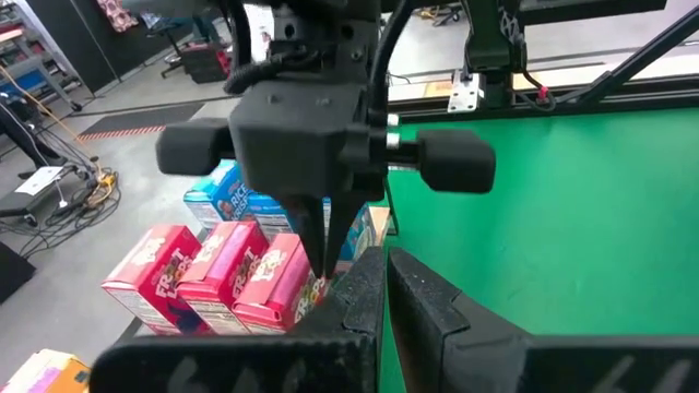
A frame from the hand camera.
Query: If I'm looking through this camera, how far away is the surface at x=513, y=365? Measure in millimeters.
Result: About 37 mm
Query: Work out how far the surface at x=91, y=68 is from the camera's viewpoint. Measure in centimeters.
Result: About 451.5 cm
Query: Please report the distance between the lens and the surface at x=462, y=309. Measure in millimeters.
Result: About 67 mm
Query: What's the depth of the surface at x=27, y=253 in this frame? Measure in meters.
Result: About 2.321 m
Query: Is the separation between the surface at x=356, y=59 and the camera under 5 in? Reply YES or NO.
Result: NO
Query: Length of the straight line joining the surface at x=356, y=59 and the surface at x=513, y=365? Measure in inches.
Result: About 6.2 in
